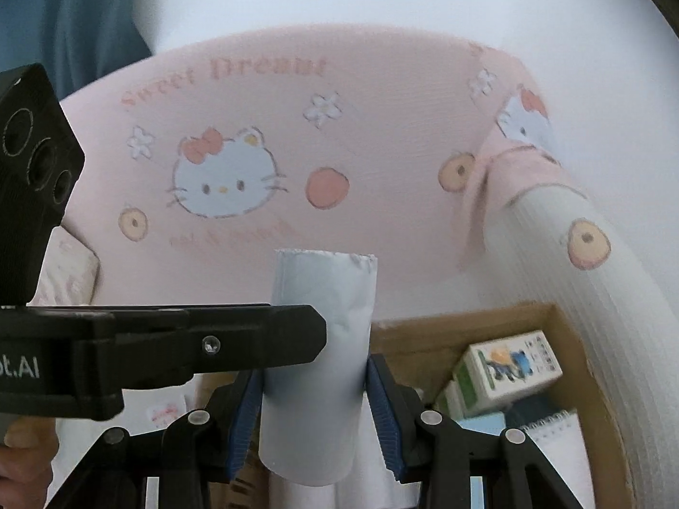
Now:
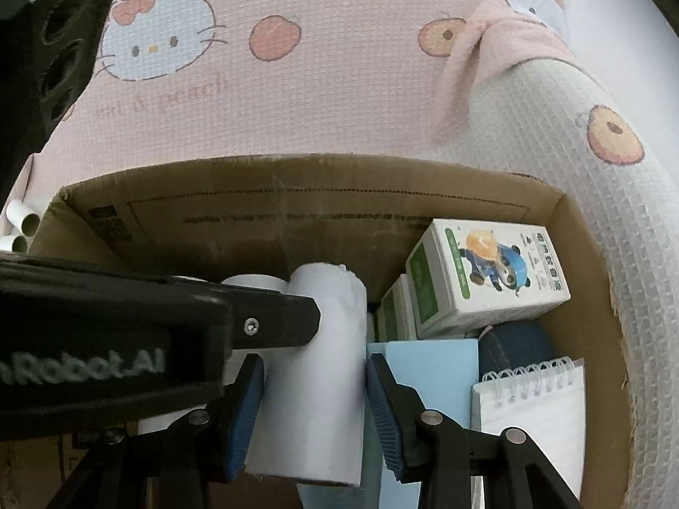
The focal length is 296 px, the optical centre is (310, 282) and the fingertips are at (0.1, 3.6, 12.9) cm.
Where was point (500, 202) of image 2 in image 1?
[510, 324]
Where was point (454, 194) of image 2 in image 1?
[480, 326]
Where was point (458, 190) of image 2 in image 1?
[482, 325]
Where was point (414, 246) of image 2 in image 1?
[457, 363]
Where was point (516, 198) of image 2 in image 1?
[520, 318]
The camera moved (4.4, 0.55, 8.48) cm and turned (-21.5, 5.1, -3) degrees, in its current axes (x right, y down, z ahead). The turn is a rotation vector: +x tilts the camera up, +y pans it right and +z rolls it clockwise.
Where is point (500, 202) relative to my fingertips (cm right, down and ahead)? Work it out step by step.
Match in image 1: (510, 324)
Lens distortion: too large to triangulate
Depth by eye ≈ 12.6 cm
Right of the camera ≈ 9.8 cm
Down from the camera ≈ -4.2 cm
From the fingertips = (right, down, depth) - fingertips = (9.8, -4.2, 12.6) - (0.1, 3.6, 12.9) = (9.7, -7.8, -0.3) cm
Between the fingers? no
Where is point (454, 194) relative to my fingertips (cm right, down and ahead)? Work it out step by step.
Match in image 1: (480, 326)
Lens distortion: too large to triangulate
Depth by eye ≈ 12.3 cm
Right of the camera ≈ 6.8 cm
Down from the camera ≈ -4.2 cm
From the fingertips = (right, down, depth) - fingertips = (6.8, -4.2, 12.3) - (0.1, 3.6, 12.9) = (6.7, -7.8, -0.6) cm
Between the fingers? no
